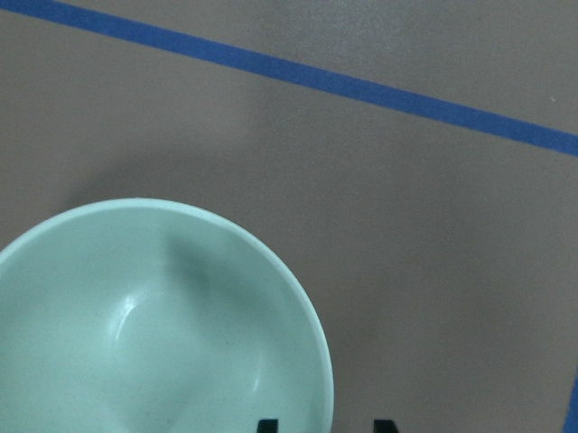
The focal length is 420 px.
Prompt: Please report the distance between the lens and the surface at x=113, y=147.
Response: ~7.7 inches

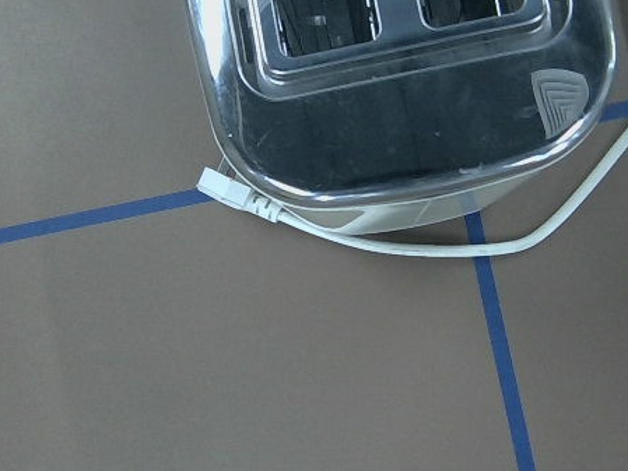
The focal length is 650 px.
Prompt: Please report the distance between the lens and the surface at x=484, y=323.
Response: ~15.5 inches

